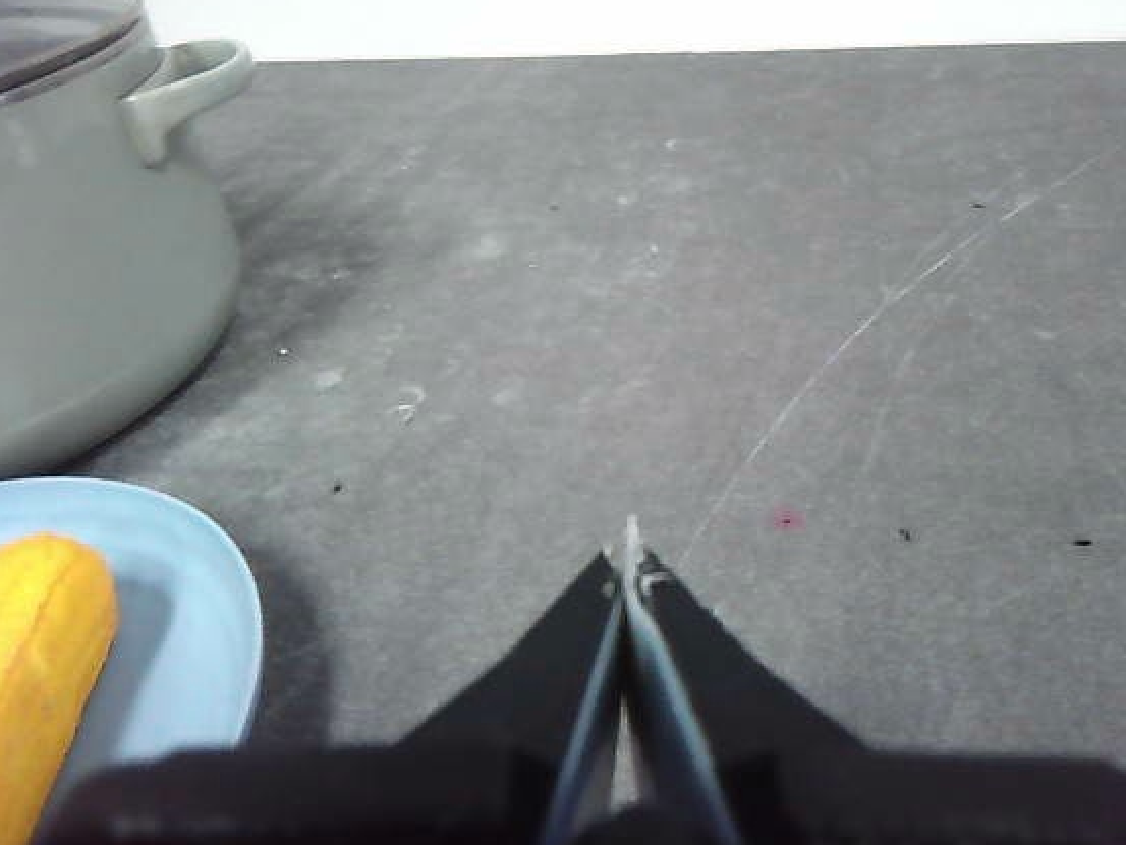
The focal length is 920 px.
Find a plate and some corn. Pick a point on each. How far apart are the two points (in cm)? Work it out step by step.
Plate: at (178, 681), depth ≈ 25.7 cm
Corn: at (37, 595), depth ≈ 24.1 cm
Offset in the image plane ≈ 4.0 cm
Depth offset = 25.7 - 24.1 = 1.6 cm
Total distance = √(offset in the image plane² + depth offset²) = √(4.0² + 1.6²) = 4.3 cm
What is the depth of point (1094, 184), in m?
0.483
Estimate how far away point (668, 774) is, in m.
0.093
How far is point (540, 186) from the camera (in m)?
0.535
